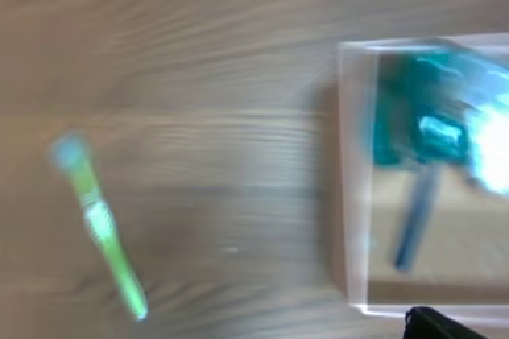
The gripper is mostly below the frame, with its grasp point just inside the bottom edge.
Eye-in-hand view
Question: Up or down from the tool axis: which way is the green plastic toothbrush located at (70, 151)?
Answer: It's down in the gripper's frame.

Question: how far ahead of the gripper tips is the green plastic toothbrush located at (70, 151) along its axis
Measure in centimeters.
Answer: Around 32.3 cm to go.

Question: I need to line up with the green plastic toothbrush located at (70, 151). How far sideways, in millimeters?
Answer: 126 mm left or so.

